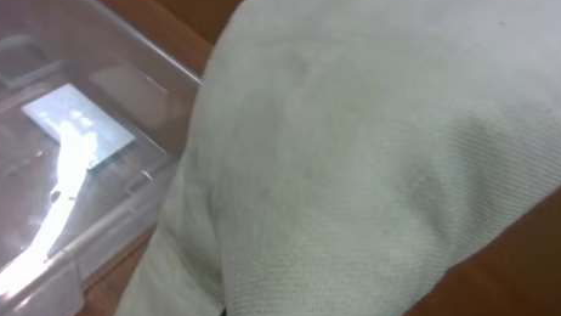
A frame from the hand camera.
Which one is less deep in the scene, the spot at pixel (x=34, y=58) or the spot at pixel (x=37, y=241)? The spot at pixel (x=37, y=241).
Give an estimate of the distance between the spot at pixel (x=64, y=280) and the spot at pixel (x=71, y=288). Approximately 3.7 centimeters.
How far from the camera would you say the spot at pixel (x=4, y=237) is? Approximately 38.0 centimeters.
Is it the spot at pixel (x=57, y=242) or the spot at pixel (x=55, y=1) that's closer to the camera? The spot at pixel (x=57, y=242).
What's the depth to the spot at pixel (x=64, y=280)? Approximately 27.4 centimeters.
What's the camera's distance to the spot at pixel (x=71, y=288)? Approximately 30.6 centimeters.
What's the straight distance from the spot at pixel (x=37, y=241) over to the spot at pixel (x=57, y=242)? Approximately 1.9 centimeters.
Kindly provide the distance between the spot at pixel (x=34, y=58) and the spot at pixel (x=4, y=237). Approximately 25.2 centimeters.
